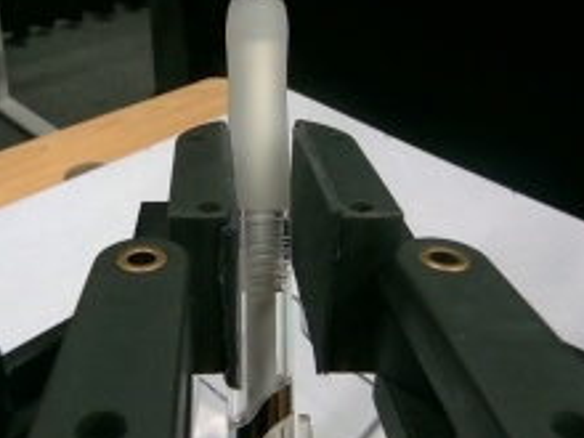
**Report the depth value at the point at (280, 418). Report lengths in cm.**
9.5 cm

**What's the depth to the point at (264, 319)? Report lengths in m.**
0.095 m

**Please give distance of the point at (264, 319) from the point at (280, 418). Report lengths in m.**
0.016 m

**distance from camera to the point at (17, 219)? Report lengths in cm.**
39.1 cm

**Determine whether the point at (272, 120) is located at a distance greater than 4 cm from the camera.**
Yes

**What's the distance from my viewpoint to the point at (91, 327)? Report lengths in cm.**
6.0 cm

